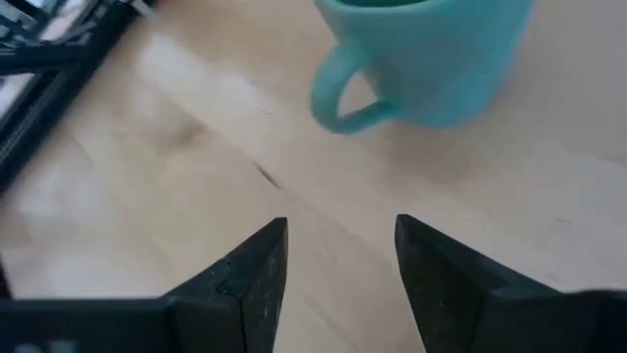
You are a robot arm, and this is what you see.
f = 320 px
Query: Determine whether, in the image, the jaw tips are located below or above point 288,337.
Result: In the image, the jaw tips are above point 288,337.
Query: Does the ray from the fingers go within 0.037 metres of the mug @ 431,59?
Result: no
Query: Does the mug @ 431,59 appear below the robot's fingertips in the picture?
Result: No.
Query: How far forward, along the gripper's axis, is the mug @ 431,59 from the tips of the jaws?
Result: Still 3.2 centimetres.
